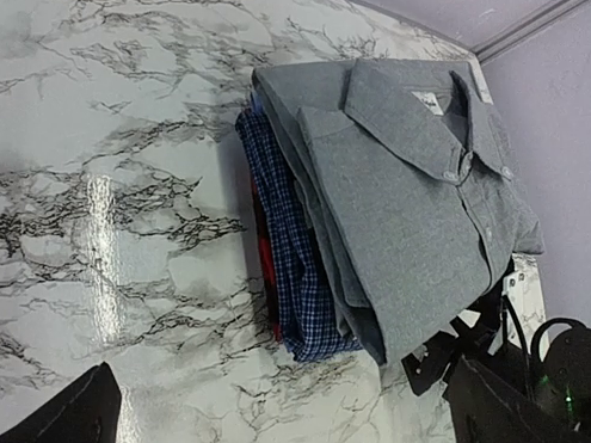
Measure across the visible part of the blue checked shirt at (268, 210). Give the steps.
True span ≈ 20.1 cm
Edges: (235, 126), (327, 357)
Span in the image = sqrt((327 - 235)^2 + (357 - 126)^2) = 249 px
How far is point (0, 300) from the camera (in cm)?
22.6
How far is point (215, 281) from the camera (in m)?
0.32
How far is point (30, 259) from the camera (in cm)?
24.6
